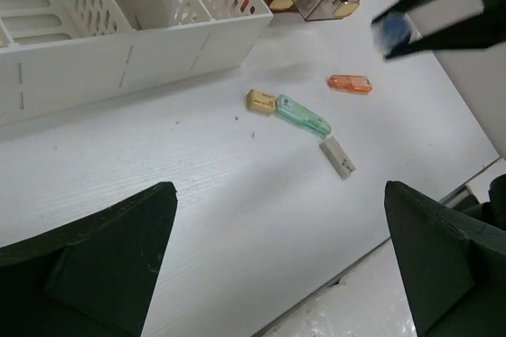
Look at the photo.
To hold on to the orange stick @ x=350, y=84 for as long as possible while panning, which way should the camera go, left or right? right
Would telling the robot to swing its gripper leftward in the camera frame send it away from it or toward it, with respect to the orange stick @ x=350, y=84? away from it
